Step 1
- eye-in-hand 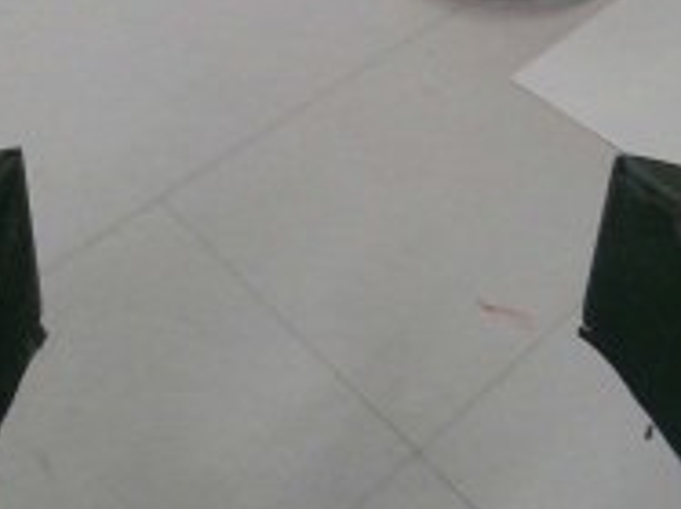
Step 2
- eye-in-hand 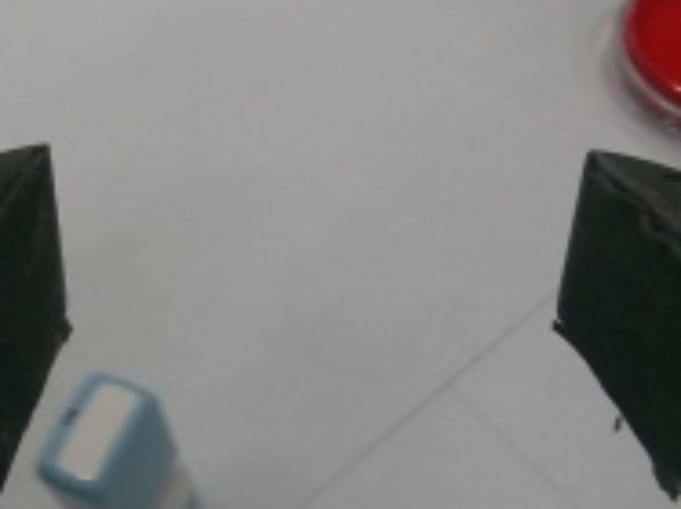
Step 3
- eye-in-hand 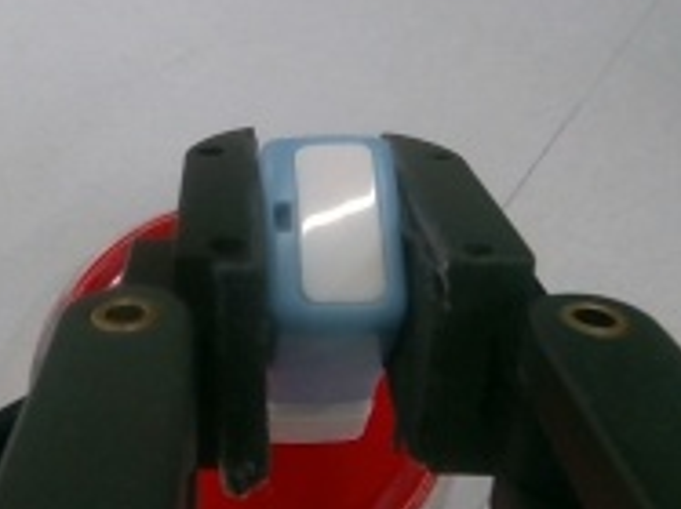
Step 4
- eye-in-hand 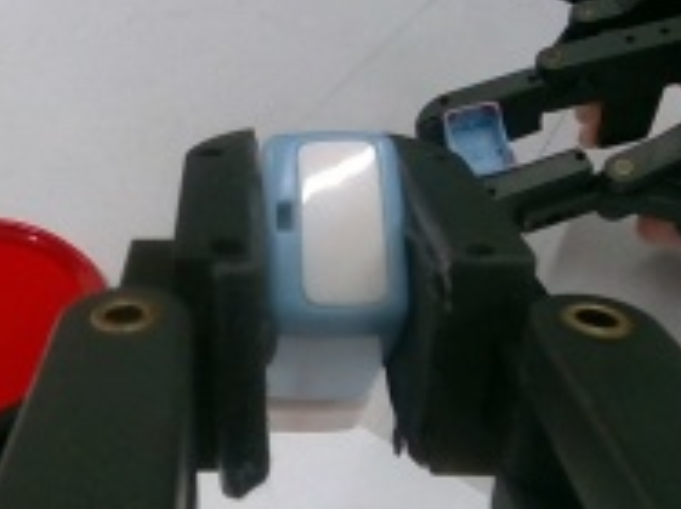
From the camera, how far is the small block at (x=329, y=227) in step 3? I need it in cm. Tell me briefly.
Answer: Close to 9.2 cm.
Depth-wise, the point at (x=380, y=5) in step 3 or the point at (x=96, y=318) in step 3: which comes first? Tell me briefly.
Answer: It's the point at (x=96, y=318) in step 3.
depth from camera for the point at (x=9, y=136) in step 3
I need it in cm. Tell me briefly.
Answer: The point at (x=9, y=136) in step 3 sits about 17.9 cm away.
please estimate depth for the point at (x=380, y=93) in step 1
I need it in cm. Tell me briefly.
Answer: The point at (x=380, y=93) in step 1 sits about 22.9 cm away.
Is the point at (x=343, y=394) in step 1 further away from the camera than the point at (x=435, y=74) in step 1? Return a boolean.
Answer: false
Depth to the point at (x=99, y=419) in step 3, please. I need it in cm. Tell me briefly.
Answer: Around 5.9 cm.
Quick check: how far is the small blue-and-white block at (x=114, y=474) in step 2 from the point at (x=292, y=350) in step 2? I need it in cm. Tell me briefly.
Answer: ~8.5 cm
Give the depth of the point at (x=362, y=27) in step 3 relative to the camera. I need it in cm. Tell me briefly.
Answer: 21.8 cm.
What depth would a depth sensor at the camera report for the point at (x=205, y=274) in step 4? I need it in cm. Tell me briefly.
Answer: 8.3 cm, roughly.
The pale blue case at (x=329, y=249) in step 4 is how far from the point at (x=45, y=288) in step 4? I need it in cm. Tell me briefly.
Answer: Approximately 15.6 cm.
